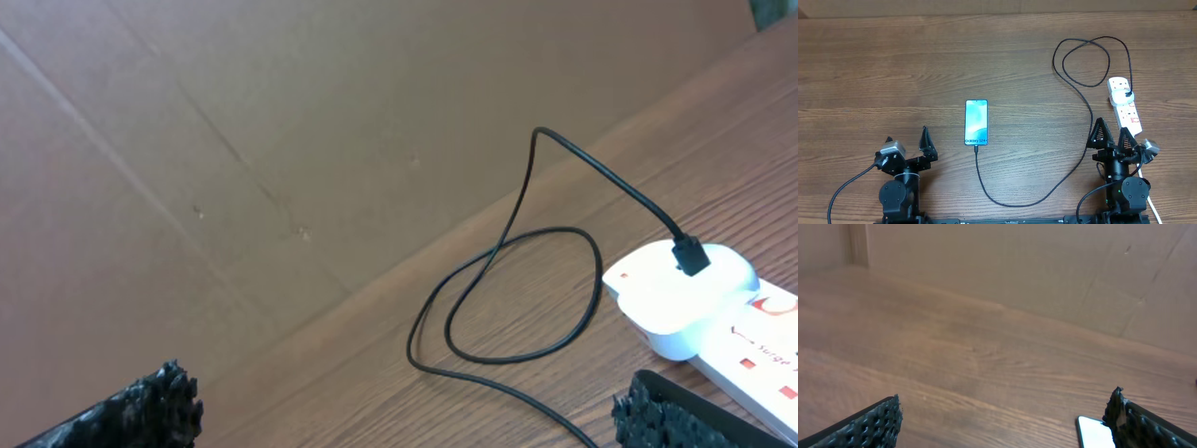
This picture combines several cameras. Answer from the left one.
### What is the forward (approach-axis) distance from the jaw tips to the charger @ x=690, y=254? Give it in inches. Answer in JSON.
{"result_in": 5.5}

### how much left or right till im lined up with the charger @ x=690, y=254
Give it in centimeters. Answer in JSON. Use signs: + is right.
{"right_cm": 14.9}

